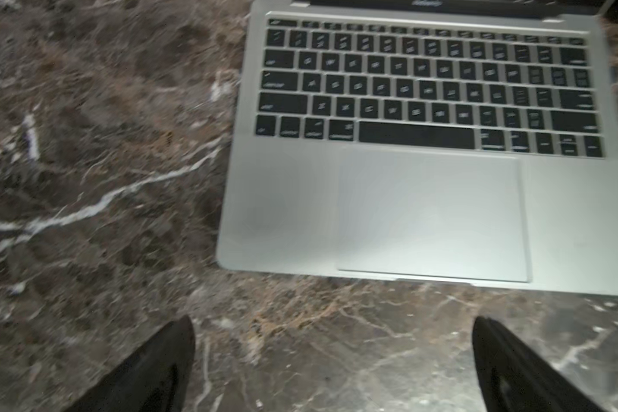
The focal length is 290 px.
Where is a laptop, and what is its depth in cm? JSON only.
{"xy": [429, 153], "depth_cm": 22.4}
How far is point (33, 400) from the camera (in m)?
0.189
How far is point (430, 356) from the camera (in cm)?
19.7
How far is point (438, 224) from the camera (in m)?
0.213
